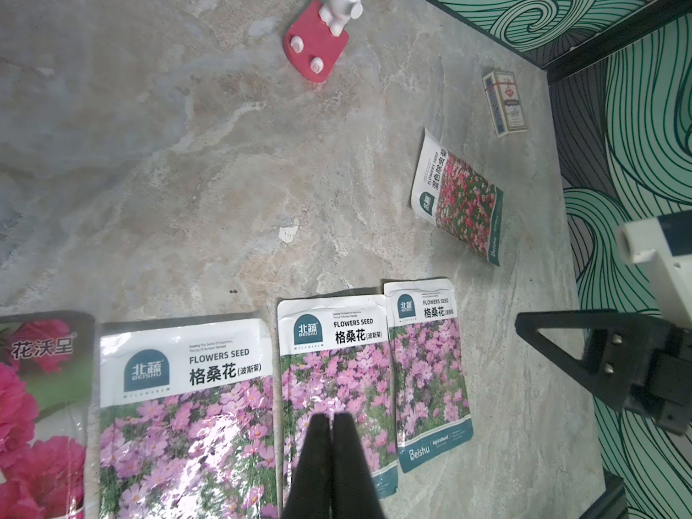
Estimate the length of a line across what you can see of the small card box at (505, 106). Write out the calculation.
Real span ≈ 8.8 cm
Edges: (496, 71), (512, 132)
Span in pixels = sqrt((512 - 496)^2 + (132 - 71)^2) = 63 px
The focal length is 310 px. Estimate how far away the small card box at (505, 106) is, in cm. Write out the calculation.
Distance = focal length * real span / span in pixels = 310 * 8.8 / 63 = 43.3 cm
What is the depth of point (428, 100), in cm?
39.2
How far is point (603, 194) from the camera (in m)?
0.57
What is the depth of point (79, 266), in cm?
19.8
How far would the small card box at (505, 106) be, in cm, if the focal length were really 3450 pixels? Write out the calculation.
Distance = focal length * real span / span in pixels = 3450 * 8.8 / 63 = 481.9 cm
